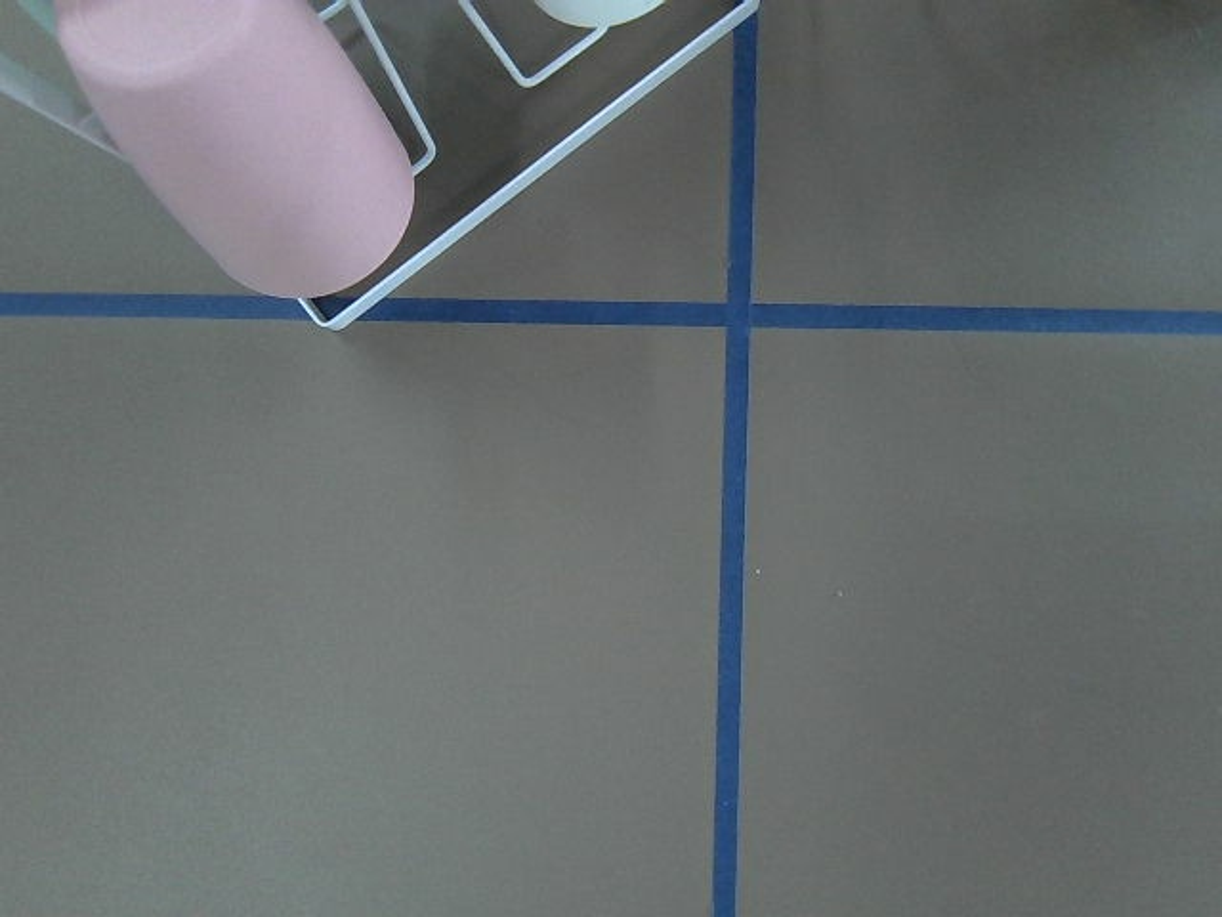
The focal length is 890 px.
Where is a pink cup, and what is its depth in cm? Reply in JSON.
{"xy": [239, 109], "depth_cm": 23.8}
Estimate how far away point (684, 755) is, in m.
0.38
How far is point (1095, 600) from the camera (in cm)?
36.7
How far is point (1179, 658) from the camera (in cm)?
36.7
